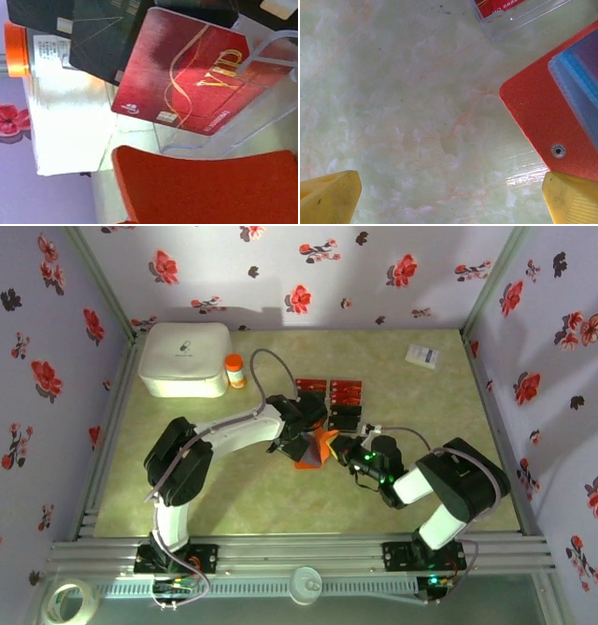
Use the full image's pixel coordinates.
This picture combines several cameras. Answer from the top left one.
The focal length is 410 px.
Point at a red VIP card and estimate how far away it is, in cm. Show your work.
Position in the image: (192, 83)
Edges: (130, 57), (254, 97)
Size in pixels = √((254 − 130)² + (97 − 57)²) = 130 px
Real size ≈ 5.3 cm
Distance from the camera = focal length × real size ÷ size in pixels = 410 × 5.3 ÷ 130 = 16.7 cm
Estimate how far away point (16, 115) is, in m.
0.823
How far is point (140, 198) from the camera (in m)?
0.117
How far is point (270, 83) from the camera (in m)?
0.154
